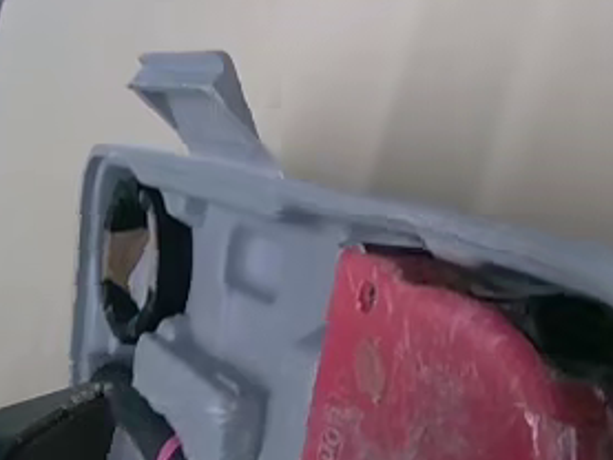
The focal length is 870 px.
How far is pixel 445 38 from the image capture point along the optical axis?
19.1cm

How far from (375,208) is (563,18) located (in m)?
0.064

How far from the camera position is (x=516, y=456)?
8.8 cm

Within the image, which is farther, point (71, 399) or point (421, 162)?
point (421, 162)

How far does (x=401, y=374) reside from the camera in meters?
0.110

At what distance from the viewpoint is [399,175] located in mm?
191

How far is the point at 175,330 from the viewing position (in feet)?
0.642

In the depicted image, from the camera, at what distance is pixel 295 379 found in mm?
152

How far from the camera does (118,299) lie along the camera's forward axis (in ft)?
0.712

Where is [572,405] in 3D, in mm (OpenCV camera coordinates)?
(27, 18, 86)

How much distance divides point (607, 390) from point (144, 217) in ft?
0.466

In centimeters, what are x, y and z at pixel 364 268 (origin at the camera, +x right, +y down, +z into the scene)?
(0.8, 0.5, 11.5)

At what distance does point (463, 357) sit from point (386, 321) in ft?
0.056

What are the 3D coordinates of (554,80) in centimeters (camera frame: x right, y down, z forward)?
(4.4, -2.6, 15.7)

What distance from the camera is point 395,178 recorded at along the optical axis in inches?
7.57

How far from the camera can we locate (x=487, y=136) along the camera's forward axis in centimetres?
16.9

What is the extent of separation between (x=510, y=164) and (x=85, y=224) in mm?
119

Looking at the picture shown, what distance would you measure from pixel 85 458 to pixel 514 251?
5.2cm
